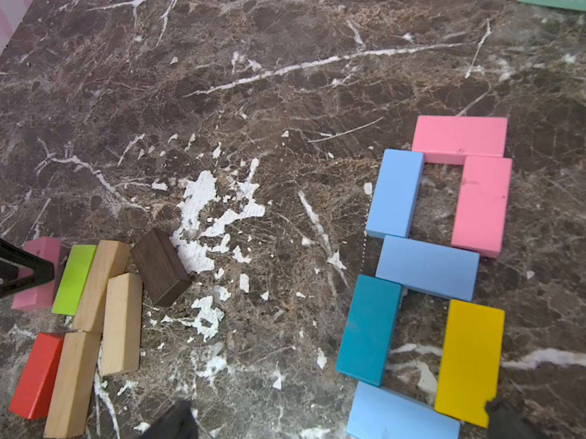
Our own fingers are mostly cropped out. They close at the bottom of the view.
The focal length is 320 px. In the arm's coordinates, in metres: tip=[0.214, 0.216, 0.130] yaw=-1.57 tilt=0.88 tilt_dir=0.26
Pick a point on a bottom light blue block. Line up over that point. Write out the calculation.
Bottom light blue block: at (403, 438)
Going straight down, the gripper lands at: (392, 396)
Gap right in the picture: about 0.004 m
Gap up in the picture: about -0.020 m
Picture right, in the arm's axes = (cos(yaw), sin(yaw)) = (cos(-1.57), sin(-1.57)) = (0.001, -1.000)
Picture up, in the arm's axes = (-sin(yaw), cos(yaw)) = (1.000, 0.001)
Move = gap right * picture right + gap up * picture up = 0.004 * (0.001, -1.000) + (-0.020) * (1.000, 0.001) = (-0.020, -0.004) m
Goal = tip + move = (0.214, 0.216) + (-0.020, -0.004) = (0.194, 0.212) m
Distance to move = sqrt((-0.020)^2 + (-0.004)^2) = 0.02040 m
Lined up to begin with (within 0.02 m)? 0.02040 >= 0.02, so no
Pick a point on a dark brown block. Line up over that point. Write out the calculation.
Dark brown block: at (160, 268)
Going straight down, the gripper lands at: (392, 396)
Gap right in the picture: about -0.187 m
Gap up in the picture: about 0.085 m
Picture right, in the arm's axes = (cos(yaw), sin(yaw)) = (cos(-1.57), sin(-1.57)) = (0.001, -1.000)
Picture up, in the arm's axes = (-sin(yaw), cos(yaw)) = (1.000, 0.001)
Move = gap right * picture right + gap up * picture up = -0.187 * (0.001, -1.000) + 0.085 * (1.000, 0.001) = (0.085, 0.187) m
Goal = tip + move = (0.214, 0.216) + (0.085, 0.187) = (0.299, 0.403) m
Distance to move = sqrt(0.085^2 + 0.187^2) = 0.205 m
Lined up to begin with (within 0.02 m)? 0.205 >= 0.02, so no
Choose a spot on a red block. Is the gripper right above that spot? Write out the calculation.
Red block: at (37, 375)
Going straight down, the gripper lands at: (392, 396)
Gap right in the picture: about -0.301 m
Gap up in the picture: about 0.007 m
Picture right, in the arm's axes = (cos(yaw), sin(yaw)) = (cos(-1.57), sin(-1.57)) = (0.001, -1.000)
Picture up, in the arm's axes = (-sin(yaw), cos(yaw)) = (1.000, 0.001)
Move = gap right * picture right + gap up * picture up = -0.301 * (0.001, -1.000) + 0.007 * (1.000, 0.001) = (0.007, 0.301) m
Goal = tip + move = (0.214, 0.216) + (0.007, 0.301) = (0.221, 0.517) m
Distance to move = sqrt(0.007^2 + 0.301^2) = 0.301 m
Lined up (within 0.02 m)? 0.301 >= 0.02, so no
